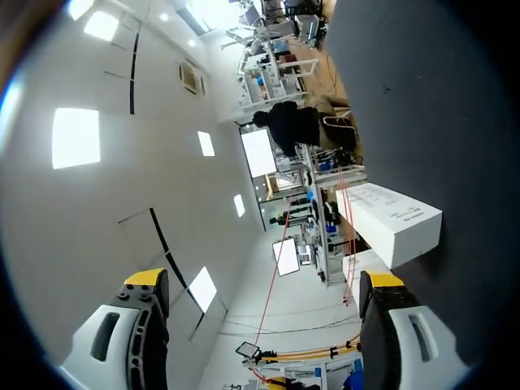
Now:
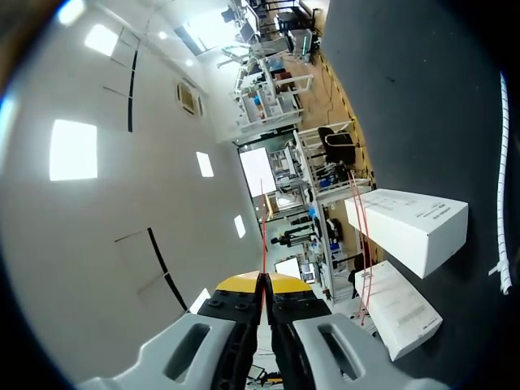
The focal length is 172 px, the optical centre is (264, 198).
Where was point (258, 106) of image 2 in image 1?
[261, 86]
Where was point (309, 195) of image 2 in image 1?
[308, 178]
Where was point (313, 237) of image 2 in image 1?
[310, 219]
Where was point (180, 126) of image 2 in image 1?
[182, 106]
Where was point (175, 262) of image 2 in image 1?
[176, 241]
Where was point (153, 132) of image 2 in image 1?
[155, 113]
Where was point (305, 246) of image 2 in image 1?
[303, 227]
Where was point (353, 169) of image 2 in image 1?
[353, 155]
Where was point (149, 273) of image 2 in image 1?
[151, 251]
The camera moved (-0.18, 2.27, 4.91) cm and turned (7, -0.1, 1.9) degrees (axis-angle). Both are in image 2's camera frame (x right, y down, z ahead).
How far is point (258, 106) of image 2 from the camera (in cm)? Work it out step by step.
In image 1: (261, 86)
Lens distortion: too large to triangulate
Depth ≈ 406.5 cm
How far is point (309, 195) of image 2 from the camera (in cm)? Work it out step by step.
In image 1: (308, 178)
Lens distortion: small
Without the rotation = (308, 178) rotated by (-7, 0.1, -1.9) degrees = (308, 198)
Shift in y = 198 - 195 = 3 px, too small to triangulate
Depth ≈ 183.0 cm
